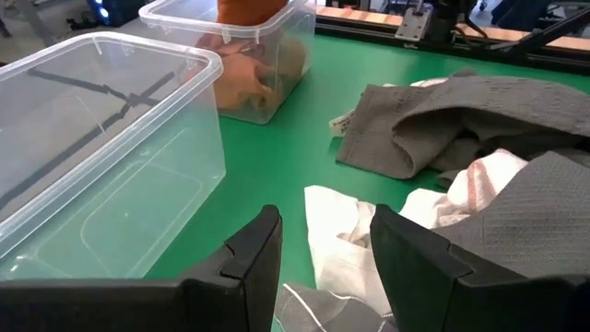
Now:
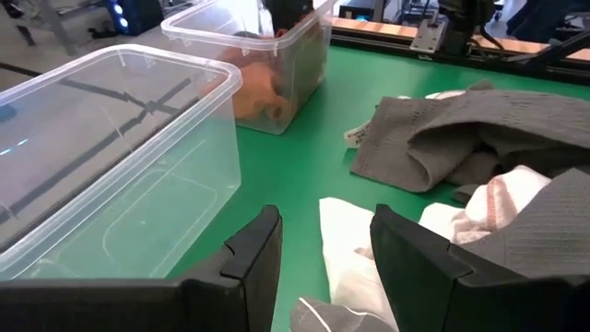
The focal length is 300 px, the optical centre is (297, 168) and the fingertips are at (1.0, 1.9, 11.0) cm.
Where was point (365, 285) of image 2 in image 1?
[349, 270]
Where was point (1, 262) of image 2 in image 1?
out of view
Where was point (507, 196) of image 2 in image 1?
[486, 179]
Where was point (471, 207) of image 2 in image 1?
[453, 192]
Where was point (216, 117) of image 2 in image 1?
[197, 106]
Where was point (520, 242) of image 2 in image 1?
[497, 222]
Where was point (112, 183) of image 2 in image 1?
[89, 174]
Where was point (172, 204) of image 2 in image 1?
[155, 195]
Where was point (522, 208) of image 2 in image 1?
[500, 190]
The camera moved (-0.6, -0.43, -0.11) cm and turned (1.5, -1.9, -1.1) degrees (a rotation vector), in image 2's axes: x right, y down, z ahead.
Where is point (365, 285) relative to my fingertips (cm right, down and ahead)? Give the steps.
Match in image 1: (349, 270)
Lens distortion: small
Without the rotation = (349, 270) rotated by (-1.5, 1.9, 1.1) degrees = (358, 281)
Parallax in x = 358 - 365 = -7 px, too small to triangulate
Estimated depth ≈ 22.2 cm
Right of the camera = (x - centre x) × depth / focal length = (365 - 297) × 22.2 / 300 = 5.0 cm
Down from the camera = (y - centre y) × depth / focal length = (285 - 168) × 22.2 / 300 = 8.7 cm
From the fingertips = (right, down, depth) - fingertips = (5.0, 8.7, 22.2) - (1.0, 1.9, 11.0) = (4.0, 6.8, 11.2) cm
Between the fingers? no
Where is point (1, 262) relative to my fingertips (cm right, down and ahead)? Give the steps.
Match in image 1: out of view, so can't triangulate
Estimated depth ≈ 15.3 cm
Right of the camera ≈ -15.3 cm
Down from the camera ≈ 4.8 cm
From the fingertips = (right, down, depth) - fingertips = (-15.3, 4.8, 15.3) - (1.0, 1.9, 11.0) = (-16.3, 2.9, 4.3) cm
Between the fingers? no
